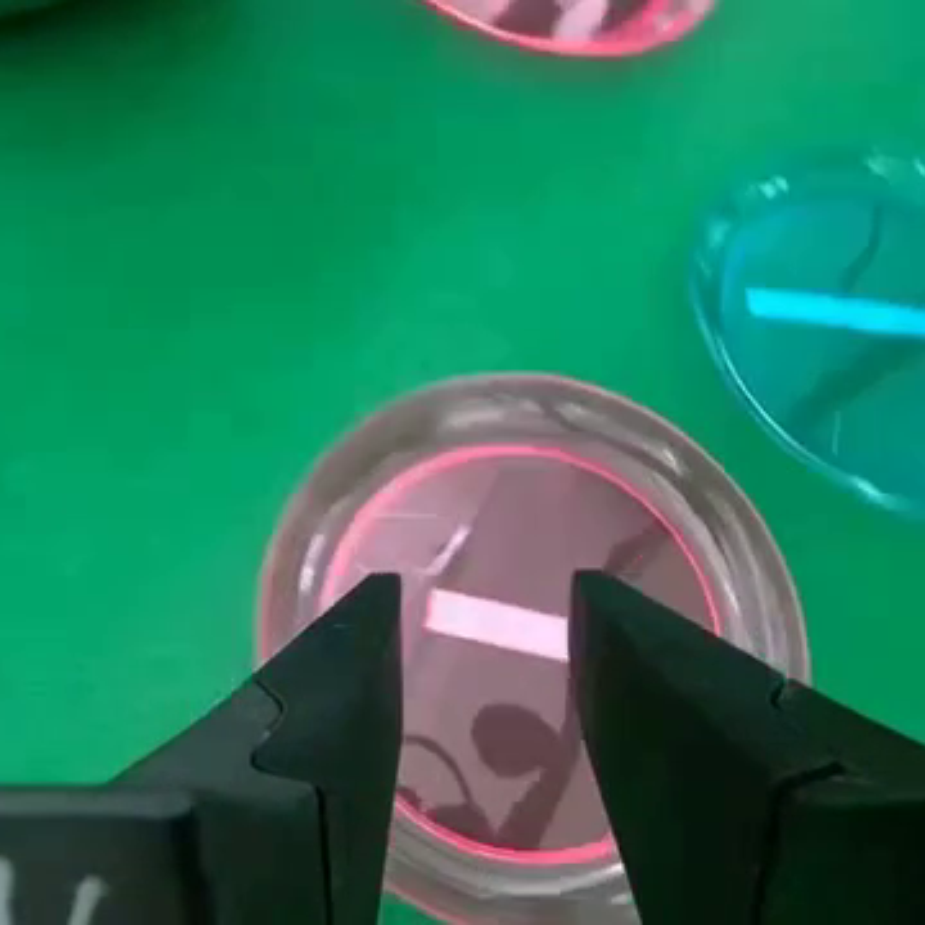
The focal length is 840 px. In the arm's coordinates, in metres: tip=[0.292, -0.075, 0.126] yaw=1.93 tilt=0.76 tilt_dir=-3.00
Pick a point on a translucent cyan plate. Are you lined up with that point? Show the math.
Translucent cyan plate: at (895, 309)
Going straight down, the gripper lands at: (344, 718)
Offset right in the image ≈ 0.200 m
Offset up in the image ≈ 0.149 m
Image right, in the arm's axes = (cos(yaw), sin(yaw)) = (cos(1.93), sin(1.93)) = (-0.352, 0.936)
Image up, in the arm's axes = (-sin(yaw), cos(yaw)) = (-0.936, -0.352)
Move = offset right × image right + offset up × image up = 0.200 × (-0.352, 0.936) + 0.149 × (-0.936, -0.352) = (-0.210, 0.135) m
Target = tip + move = (0.292, -0.075) + (-0.210, 0.135) = (0.082, 0.060) m
Distance to move = √((-0.210)² + 0.135²) = 0.250 m
Lined up (within 0.02 m)? 0.250 ≥ 0.02, so no
